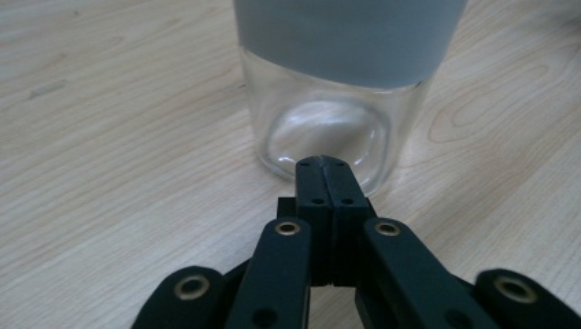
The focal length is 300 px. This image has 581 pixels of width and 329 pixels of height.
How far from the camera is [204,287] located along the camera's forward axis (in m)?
0.058

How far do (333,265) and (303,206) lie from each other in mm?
19

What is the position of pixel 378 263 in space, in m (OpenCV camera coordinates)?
(0.019, 0.021, 0.064)

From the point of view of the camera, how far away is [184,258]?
0.165 meters

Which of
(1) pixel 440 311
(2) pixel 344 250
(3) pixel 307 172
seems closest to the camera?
(1) pixel 440 311

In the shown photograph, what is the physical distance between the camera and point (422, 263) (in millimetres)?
61

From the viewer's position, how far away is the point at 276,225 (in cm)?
7.6

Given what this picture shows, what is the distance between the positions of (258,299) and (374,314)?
0.030 m

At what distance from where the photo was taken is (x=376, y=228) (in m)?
0.074

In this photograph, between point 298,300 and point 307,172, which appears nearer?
point 298,300

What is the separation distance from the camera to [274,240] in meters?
0.069

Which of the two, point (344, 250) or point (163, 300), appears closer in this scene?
point (163, 300)

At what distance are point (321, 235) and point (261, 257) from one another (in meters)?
0.026

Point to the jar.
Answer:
(329, 130)

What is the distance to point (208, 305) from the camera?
0.173 ft

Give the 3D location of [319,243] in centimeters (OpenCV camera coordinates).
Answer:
(0.8, 2.2, 8.5)

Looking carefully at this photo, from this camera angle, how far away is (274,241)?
0.226 feet
